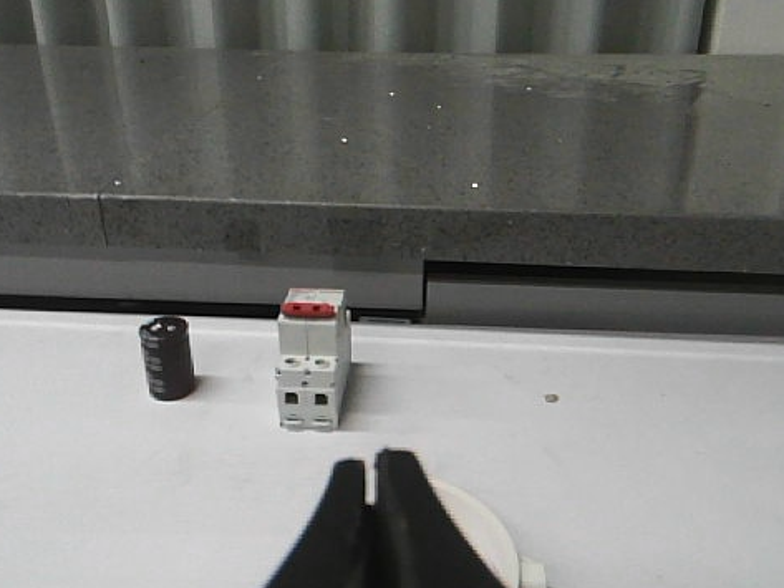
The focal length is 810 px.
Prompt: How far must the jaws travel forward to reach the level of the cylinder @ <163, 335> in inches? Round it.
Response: 14 in.

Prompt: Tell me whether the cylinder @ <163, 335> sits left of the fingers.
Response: yep

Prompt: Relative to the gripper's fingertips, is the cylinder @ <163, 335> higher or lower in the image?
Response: Higher.

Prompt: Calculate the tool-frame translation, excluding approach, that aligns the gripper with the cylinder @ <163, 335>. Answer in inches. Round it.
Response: Left by 5 in / down by 5 in.

